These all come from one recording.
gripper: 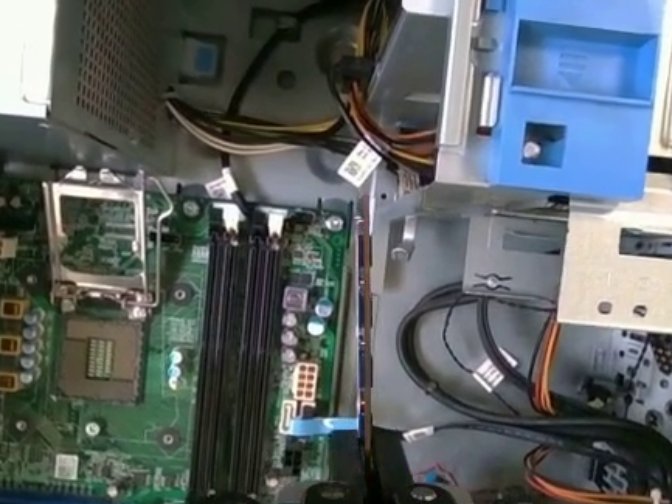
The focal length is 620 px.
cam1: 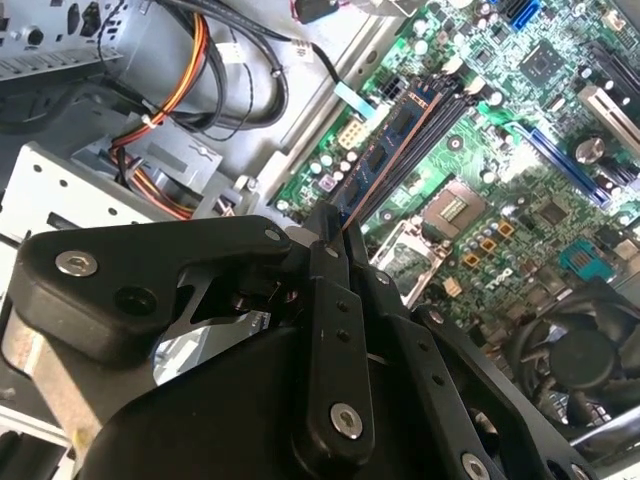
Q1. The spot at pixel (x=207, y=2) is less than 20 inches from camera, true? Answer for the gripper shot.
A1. yes

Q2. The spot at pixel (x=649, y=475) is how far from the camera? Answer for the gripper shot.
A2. around 10.7 inches

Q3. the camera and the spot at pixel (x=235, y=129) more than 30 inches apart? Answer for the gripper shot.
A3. no

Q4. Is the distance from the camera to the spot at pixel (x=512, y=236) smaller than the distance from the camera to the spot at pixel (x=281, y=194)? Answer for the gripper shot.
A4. yes

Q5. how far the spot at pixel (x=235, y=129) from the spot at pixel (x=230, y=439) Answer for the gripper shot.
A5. around 6.1 inches

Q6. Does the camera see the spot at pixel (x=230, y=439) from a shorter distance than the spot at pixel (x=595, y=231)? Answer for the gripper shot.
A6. no

